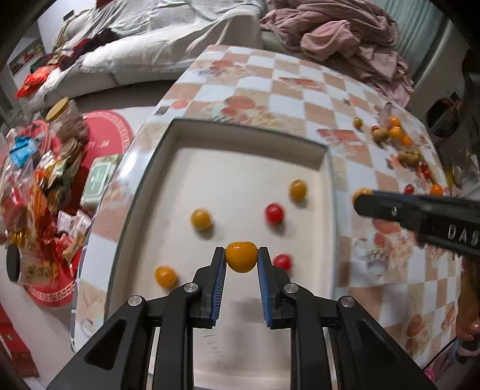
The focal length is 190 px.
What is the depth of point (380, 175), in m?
0.251
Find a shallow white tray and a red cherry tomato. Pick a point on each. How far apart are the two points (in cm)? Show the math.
Shallow white tray: at (227, 169), depth ≈ 22.3 cm
Red cherry tomato: at (282, 260), depth ≈ 16.7 cm
Offset across the image ≈ 11.1 cm
Depth offset = 22.3 − 16.7 = 5.6 cm
Distance = √(offset across the image² + depth offset²) = √(11.1² + 5.6²) = 12.4 cm
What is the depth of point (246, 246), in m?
0.114
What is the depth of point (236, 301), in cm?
16.3
